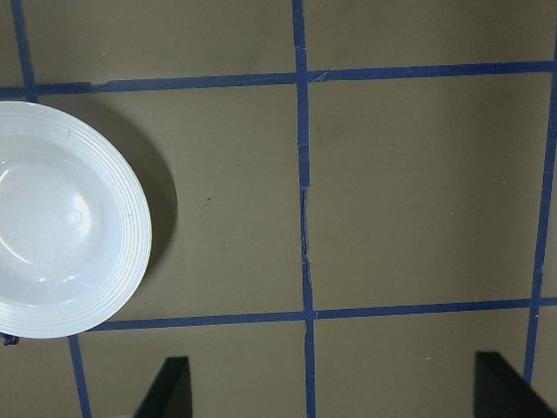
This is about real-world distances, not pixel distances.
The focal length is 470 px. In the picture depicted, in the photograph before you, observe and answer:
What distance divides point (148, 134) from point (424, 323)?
0.34m

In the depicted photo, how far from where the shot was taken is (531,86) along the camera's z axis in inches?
16.61

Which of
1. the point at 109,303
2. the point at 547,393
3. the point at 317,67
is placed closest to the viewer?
the point at 317,67

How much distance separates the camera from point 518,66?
1.369 feet

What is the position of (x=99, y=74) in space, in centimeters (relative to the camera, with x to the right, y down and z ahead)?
(-16.1, -12.1, 42.2)

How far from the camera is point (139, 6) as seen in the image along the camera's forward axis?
407mm

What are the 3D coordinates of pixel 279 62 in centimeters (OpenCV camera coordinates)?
(0.0, -13.2, 41.8)

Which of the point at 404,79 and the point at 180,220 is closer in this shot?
the point at 404,79

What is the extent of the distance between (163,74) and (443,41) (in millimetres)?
254

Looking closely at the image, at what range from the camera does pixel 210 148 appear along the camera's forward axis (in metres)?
0.44

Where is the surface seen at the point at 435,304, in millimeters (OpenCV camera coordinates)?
(163, 99, 483)

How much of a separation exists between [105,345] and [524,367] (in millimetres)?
449

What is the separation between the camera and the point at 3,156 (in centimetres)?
42.5

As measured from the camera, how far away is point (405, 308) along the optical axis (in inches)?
19.05

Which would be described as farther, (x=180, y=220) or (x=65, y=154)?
(x=180, y=220)

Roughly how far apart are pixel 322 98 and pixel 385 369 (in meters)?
0.29

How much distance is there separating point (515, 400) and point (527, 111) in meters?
0.38

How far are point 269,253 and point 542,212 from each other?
27.4 cm

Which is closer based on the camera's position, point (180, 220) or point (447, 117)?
point (447, 117)

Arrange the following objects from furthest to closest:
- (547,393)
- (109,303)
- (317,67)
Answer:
(547,393), (109,303), (317,67)

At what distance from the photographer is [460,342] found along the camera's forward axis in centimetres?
49.5

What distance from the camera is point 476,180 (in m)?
0.45

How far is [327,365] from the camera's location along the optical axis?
50.2 centimetres
